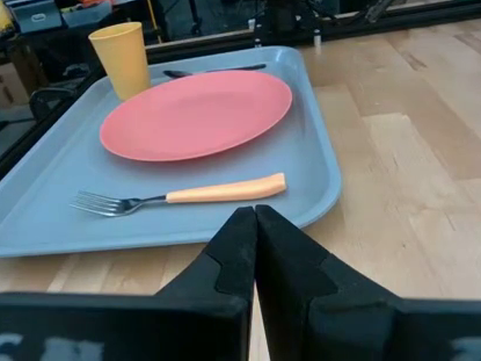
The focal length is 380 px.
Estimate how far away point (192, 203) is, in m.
0.35
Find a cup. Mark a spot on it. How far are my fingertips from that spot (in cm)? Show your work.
Where the fingertips would meet: pixel (254, 221), depth ≈ 11.0 cm
Cup: pixel (116, 41), depth ≈ 53.7 cm
Ahead = object depth − fingertip depth = 53.7 − 11.0 = 42.7 cm
Right of the fingertips ≈ -15.7 cm
Down from the fingertips ≈ -18.4 cm
Total distance = √(ahead² + right² + down²) = √(42.7² + (-15.7)² + (-18.4)²) = 49.1 cm
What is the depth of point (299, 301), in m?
0.06
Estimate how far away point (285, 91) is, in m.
0.47
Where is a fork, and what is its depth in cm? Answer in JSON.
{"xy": [257, 188], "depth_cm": 32.7}
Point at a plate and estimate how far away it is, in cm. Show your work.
Pixel: (206, 112)
Edge pixels: (100, 135), (291, 97)
Apparent size = √((291 − 100)² + (135 − 97)²) = 195 px
Real size ≈ 23.6 cm
Distance from the camera = focal length × real size / apparent size = 380 × 23.6 / 195 = 46.0 cm
